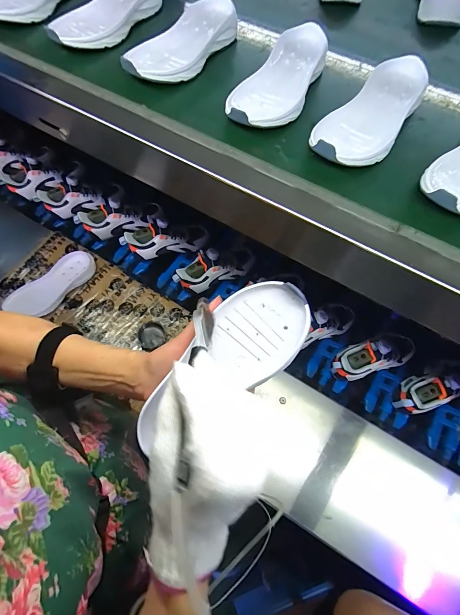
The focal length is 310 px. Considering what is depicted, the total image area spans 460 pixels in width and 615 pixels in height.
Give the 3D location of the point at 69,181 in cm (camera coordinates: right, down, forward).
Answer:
(-40.3, -31.3, 79.7)

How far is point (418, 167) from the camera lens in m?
0.404

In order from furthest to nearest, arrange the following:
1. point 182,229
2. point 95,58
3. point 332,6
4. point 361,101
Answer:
point 182,229 > point 332,6 > point 95,58 > point 361,101

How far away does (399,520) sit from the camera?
1209 millimetres

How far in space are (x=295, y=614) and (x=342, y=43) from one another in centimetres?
111.8

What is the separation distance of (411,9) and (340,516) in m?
1.418

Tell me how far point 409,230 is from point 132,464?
452 mm

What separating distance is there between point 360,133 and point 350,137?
15 millimetres

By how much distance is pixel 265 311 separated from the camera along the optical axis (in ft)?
0.993

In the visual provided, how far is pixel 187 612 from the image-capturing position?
22.0 centimetres

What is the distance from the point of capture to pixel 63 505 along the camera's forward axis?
0.215 m

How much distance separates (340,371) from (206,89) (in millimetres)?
547

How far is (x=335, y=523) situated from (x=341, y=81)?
1.299m

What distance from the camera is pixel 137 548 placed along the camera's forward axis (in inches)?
14.05

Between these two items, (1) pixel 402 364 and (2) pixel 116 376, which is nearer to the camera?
(2) pixel 116 376

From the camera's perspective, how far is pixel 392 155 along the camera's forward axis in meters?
0.406

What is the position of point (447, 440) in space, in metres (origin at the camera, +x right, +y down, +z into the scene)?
(0.453, 0.278, 0.646)

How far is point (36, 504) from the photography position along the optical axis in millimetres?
195

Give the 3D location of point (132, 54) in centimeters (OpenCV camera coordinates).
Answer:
(-13.8, -35.4, 45.6)

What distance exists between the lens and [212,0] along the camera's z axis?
49.9 centimetres

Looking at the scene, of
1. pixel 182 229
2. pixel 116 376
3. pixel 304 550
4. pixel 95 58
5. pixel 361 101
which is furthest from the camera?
pixel 304 550

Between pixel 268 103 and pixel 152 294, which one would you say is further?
pixel 152 294

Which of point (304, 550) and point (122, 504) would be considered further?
point (304, 550)
